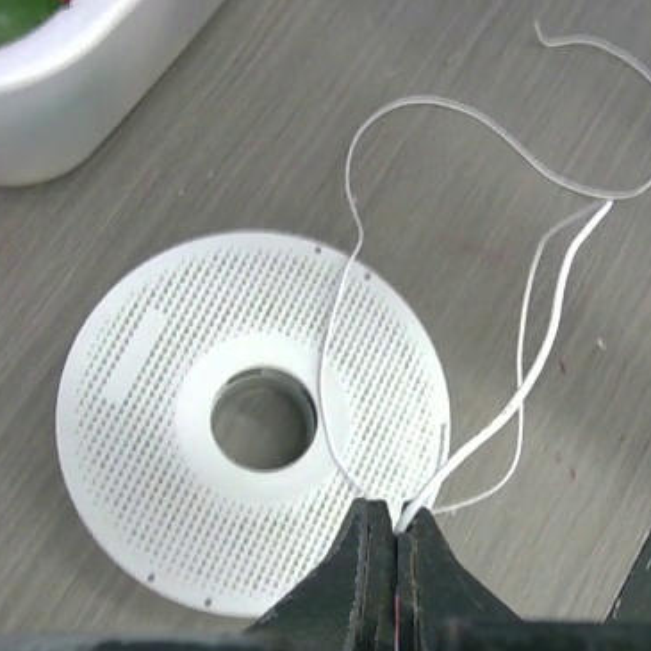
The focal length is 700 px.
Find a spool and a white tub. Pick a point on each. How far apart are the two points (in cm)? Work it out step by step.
Spool: pixel (211, 329), depth ≈ 35.8 cm
White tub: pixel (16, 115), depth ≈ 31.4 cm
Difference across the image ≈ 11.9 cm
Depth difference = 35.8 − 31.4 = 4.4 cm
Straight-line distance = √(difference across the image² + depth difference²) = √(11.9² + 4.4²) = 12.7 cm
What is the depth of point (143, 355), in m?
0.348
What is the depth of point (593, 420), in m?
0.480
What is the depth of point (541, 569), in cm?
45.9
